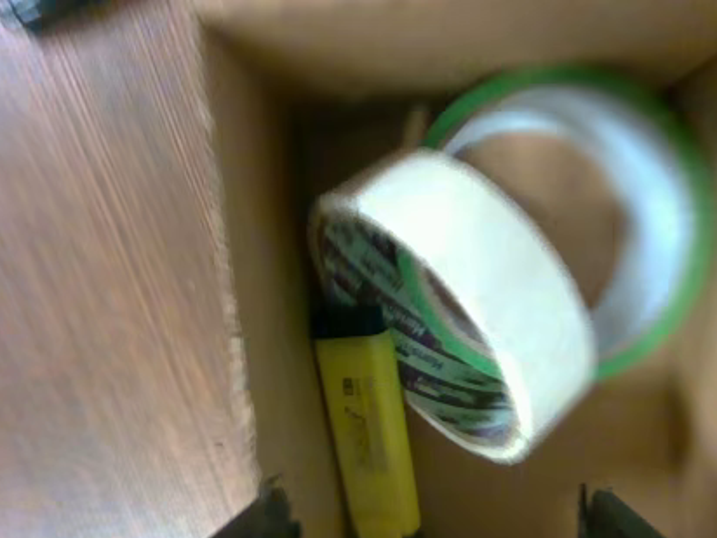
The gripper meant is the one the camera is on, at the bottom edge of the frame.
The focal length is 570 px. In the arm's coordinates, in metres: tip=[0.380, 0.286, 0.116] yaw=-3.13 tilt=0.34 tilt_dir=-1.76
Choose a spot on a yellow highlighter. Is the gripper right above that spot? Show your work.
Yellow highlighter: at (354, 349)
Going straight down, the gripper lands at: (420, 390)
Gap right in the image ≈ -0.022 m
Gap up in the image ≈ 0.015 m
Image right, in the arm's axes = (cos(yaw), sin(yaw)) = (cos(-3.13), sin(-3.13)) = (-1.000, -0.012)
Image up, in the arm's axes = (-sin(yaw), cos(yaw)) = (0.012, -1.000)
Move = gap right × image right + gap up × image up = -0.022 × (-1.000, -0.012) + 0.015 × (0.012, -1.000) = (0.022, -0.015) m
Goal = tip + move = (0.380, 0.286) + (0.022, -0.015) = (0.402, 0.271) m
Length of the move = √(0.022² + (-0.015)²) = 0.027 m
Lined up (within 0.02 m)? 0.027 ≥ 0.02, so no
